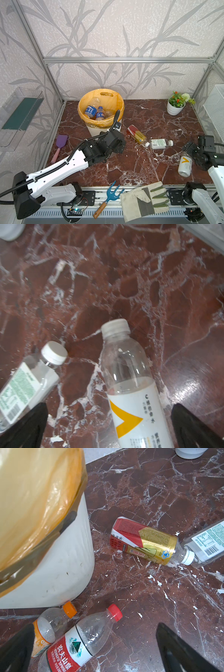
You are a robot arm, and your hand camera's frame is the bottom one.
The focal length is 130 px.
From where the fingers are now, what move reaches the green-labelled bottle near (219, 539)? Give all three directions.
Right 28.0 cm; up 0.1 cm; forward 20.4 cm.
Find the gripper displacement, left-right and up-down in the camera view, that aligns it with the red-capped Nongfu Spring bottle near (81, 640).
Left 2.3 cm; down 13.6 cm.
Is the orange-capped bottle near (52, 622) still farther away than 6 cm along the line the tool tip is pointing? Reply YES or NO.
YES.
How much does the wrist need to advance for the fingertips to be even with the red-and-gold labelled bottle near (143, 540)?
20.0 cm.
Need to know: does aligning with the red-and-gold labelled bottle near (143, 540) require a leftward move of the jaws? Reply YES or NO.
NO.
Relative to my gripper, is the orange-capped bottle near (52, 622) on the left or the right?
Left.
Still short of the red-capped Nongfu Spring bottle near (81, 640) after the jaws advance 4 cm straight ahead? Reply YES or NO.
YES.
